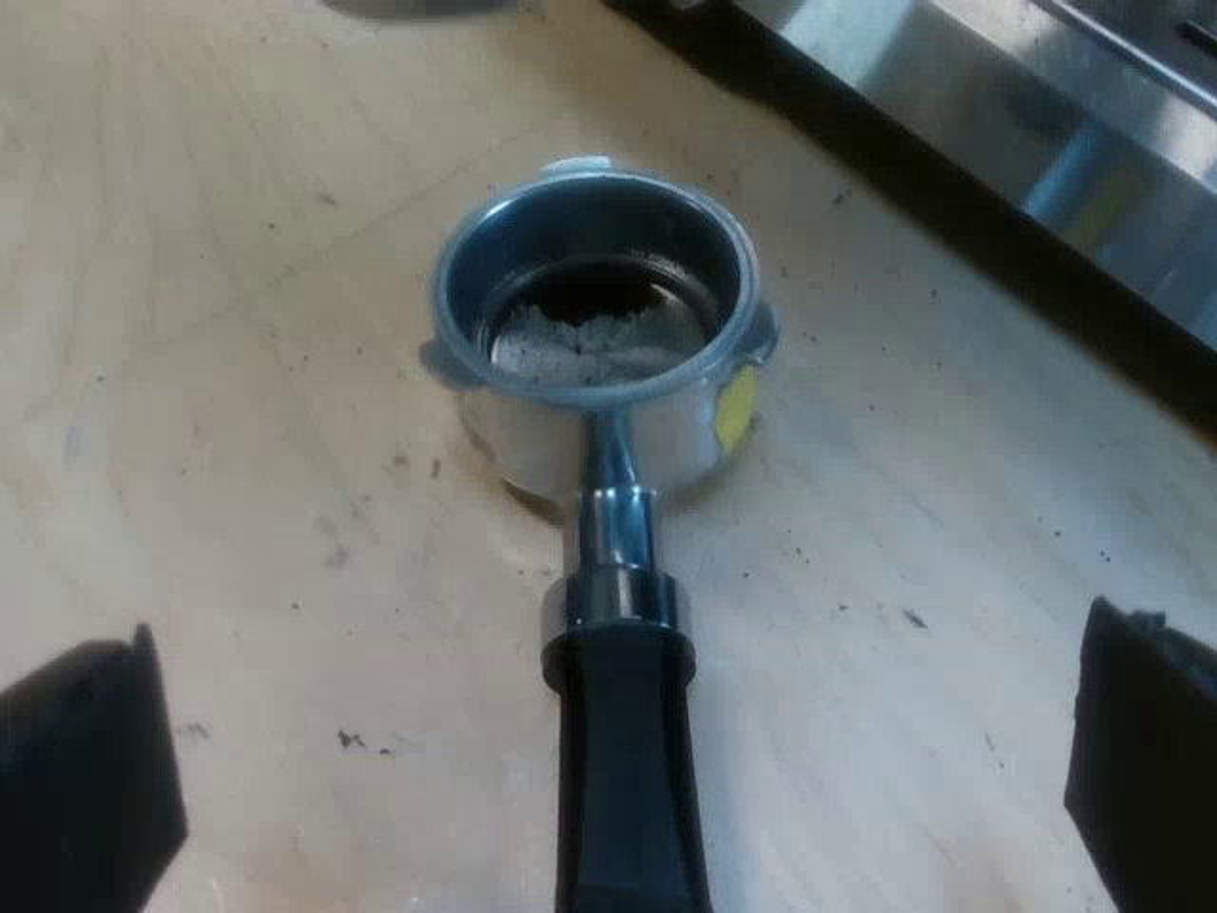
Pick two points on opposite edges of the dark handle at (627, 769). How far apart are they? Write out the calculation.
True size ≈ 2.0 cm
Opposite edges: (562, 773), (691, 766)
Size in the image = √((691 - 562)² + (773 - 766)²) = 129 px
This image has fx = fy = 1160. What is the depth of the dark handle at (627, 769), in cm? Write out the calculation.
Depth = focal length · true size / size in the image = 1160 · 2.0 / 129 = 18.0 cm
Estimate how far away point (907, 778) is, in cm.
20.3
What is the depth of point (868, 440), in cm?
24.0
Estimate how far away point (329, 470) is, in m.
0.23
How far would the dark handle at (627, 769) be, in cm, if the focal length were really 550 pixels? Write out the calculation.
Depth = focal length · true size / size in the image = 550 · 2.0 / 129 = 8.5 cm
